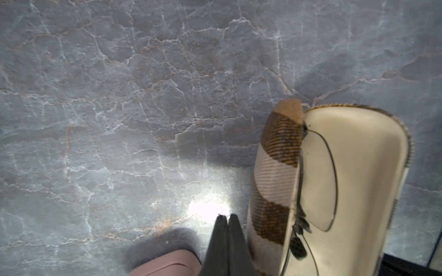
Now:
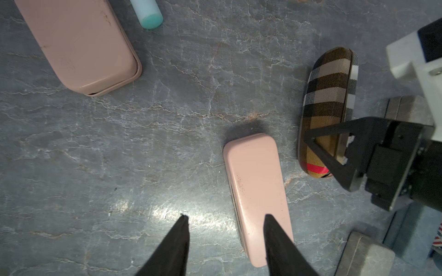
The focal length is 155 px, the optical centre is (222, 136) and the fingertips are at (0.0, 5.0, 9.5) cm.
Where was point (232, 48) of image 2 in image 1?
[92, 131]
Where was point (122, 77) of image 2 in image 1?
out of view
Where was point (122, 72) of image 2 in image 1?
out of view
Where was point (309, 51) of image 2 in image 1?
[254, 83]
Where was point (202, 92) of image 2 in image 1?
[70, 210]
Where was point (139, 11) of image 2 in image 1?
out of view
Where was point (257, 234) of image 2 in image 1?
out of view
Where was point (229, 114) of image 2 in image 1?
[123, 230]
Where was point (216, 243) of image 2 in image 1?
out of view
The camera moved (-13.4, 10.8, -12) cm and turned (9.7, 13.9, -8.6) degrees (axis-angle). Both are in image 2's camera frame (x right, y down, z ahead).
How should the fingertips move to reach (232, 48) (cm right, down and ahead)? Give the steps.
Same point in image 1: (92, 131)
Lens distortion: small
Corrected for the turn = (92, 131) rotated by (-9.7, -13.9, 8.6) degrees = (11, 131)
Parallax in x = 11 - 232 = -221 px
Pixels from centre = 11 - 222 = -211 px
Depth = (focal length × move right - pixels from centre × move ahead) / parallax = (155 × (-13.4) - (-211) × (-12)) / (-221) = (-2077 - 2532) / (-221) = -4609 / (-221) = 20.9 cm
Right of the camera ≈ 1.4 cm
Down from the camera ≈ -11.0 cm
From the fingertips = (right, down, depth) - fingertips = (1.4, -11.0, 20.9) - (0.0, 5.0, 9.5) = (1.4, -16.0, 11.4) cm
Between the fingers? no
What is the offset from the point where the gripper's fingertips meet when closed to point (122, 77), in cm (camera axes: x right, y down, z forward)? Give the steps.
Same point in image 1: out of view, so can't triangulate
Depth by eye ≈ 16.0 cm
Right of the camera ≈ -10.4 cm
Down from the camera ≈ -5.6 cm
From the fingertips = (right, down, depth) - fingertips = (-10.4, -5.6, 16.0) - (0.0, 5.0, 9.5) = (-10.4, -10.6, 6.5) cm
Between the fingers? no
